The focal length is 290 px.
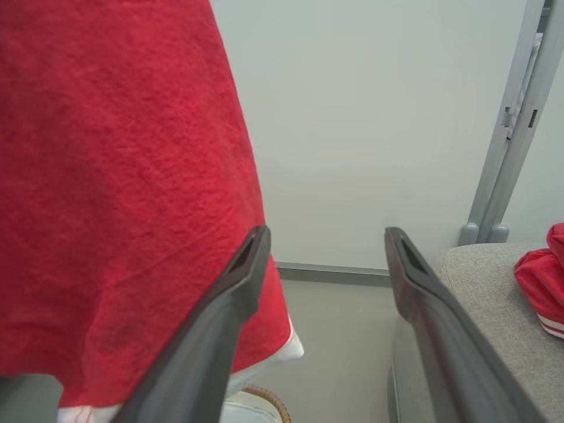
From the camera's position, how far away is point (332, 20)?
51.7 cm

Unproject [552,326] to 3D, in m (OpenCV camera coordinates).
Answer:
(0.249, 0.107, 0.232)

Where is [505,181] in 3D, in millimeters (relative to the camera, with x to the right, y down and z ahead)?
(492, -65, 574)

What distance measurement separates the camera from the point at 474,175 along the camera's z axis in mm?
583

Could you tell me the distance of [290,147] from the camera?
0.646 metres

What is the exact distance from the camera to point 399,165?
0.610 metres

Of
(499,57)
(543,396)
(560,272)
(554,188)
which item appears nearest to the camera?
(543,396)

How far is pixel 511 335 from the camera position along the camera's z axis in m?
0.253

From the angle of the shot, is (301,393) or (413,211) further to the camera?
(413,211)

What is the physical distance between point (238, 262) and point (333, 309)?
69.8cm

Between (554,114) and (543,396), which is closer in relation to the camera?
(543,396)

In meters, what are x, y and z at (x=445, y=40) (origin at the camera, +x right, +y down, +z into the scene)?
(0.300, -0.317, 0.489)

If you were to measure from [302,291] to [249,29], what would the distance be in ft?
2.080

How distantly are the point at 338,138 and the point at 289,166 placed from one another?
0.128m

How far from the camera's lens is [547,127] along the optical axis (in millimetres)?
506

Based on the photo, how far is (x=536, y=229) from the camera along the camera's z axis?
0.600 meters

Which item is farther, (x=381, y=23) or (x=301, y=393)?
(x=301, y=393)

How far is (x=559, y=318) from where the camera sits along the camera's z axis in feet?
0.739

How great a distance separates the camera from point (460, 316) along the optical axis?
0.064 meters

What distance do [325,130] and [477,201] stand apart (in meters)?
0.385

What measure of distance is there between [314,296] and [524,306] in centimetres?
55.3

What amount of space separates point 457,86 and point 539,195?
31.5 cm

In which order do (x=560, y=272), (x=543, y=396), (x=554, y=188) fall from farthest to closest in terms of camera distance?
(x=554, y=188) → (x=560, y=272) → (x=543, y=396)
